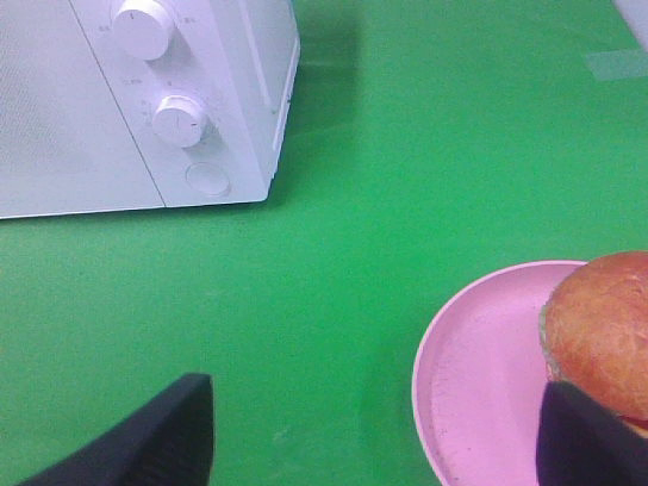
For the fingertips to be even with the burger located at (643, 328), the arm must advance 164 millimetres.
From the end effector fingertips to the pink plate located at (477, 394) it is 278 millimetres.
The left/right displacement of the burger located at (643, 328) relative to the tool tip is 134 millimetres right.
